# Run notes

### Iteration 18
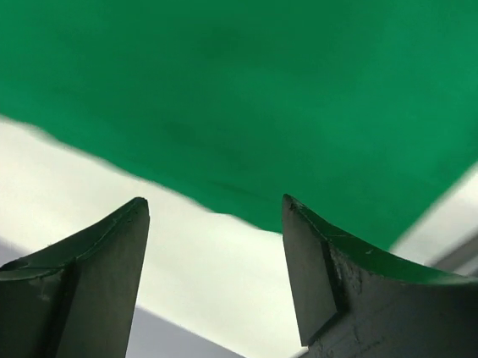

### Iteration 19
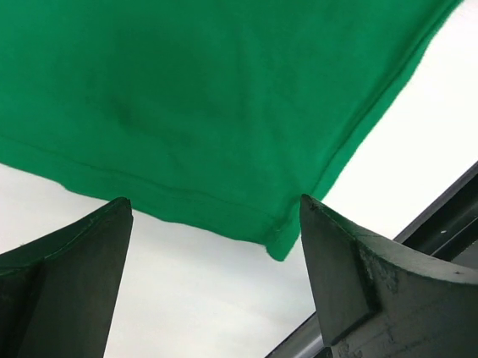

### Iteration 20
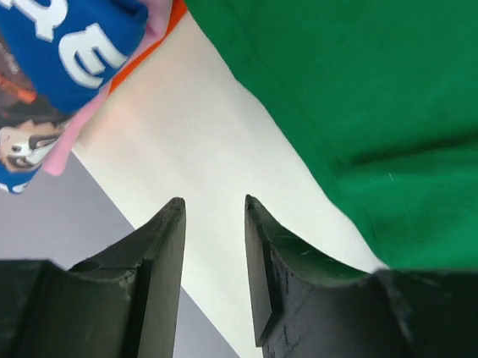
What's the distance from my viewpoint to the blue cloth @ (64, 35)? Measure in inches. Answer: 5.3
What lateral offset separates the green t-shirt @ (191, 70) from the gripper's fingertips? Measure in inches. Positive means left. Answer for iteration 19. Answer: 0.4
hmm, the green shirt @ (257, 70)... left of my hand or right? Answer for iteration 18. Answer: right
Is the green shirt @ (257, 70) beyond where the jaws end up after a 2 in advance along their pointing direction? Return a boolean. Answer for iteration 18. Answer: true
